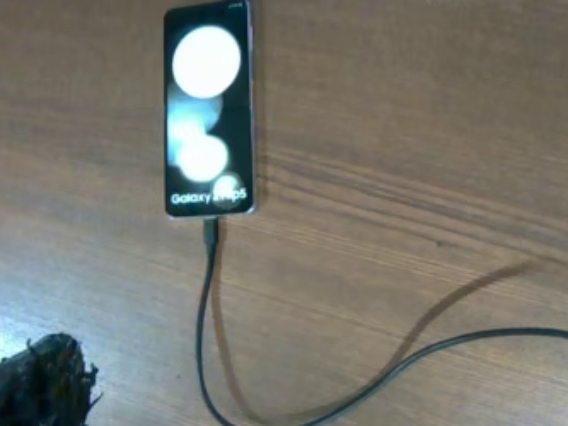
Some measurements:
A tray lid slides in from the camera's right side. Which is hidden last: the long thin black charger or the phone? The phone
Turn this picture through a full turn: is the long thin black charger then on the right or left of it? Right
